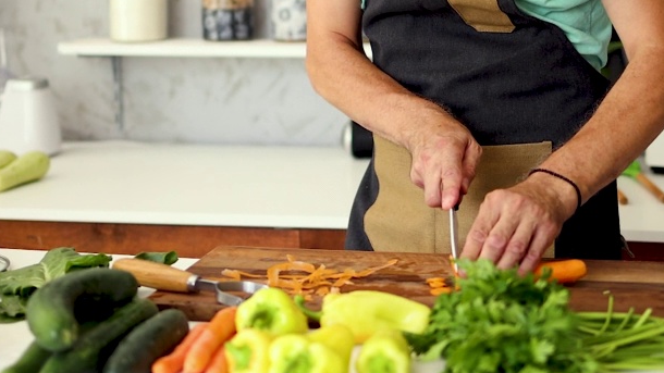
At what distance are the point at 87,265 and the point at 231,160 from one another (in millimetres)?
1586

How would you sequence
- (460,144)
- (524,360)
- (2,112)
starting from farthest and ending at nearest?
(2,112)
(460,144)
(524,360)

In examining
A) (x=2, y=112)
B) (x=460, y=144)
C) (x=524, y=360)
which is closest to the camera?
(x=524, y=360)

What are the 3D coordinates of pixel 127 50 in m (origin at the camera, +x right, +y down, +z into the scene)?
(-0.52, -0.35, 3.21)

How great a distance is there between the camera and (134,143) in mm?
3529

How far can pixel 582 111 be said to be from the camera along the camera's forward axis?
6.38 feet

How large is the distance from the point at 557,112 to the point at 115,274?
772 mm

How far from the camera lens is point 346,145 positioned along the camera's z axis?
327cm

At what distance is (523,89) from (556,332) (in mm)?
693

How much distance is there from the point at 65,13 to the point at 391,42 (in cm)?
172

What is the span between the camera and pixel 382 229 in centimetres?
203

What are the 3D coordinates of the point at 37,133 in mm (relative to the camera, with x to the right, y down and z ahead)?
(-751, -136, 3223)

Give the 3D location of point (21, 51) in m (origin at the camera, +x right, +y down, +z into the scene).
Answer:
(-0.88, -0.38, 3.56)

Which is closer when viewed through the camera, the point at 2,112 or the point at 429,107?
the point at 429,107

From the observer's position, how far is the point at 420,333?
1.46 metres

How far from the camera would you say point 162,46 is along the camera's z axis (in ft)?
10.5

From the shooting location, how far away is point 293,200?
9.10ft

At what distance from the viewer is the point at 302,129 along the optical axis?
3.45 metres

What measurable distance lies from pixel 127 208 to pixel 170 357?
135 centimetres

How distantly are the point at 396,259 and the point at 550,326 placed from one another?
0.47 meters

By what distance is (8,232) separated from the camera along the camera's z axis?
281 cm

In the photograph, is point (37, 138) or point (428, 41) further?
point (37, 138)
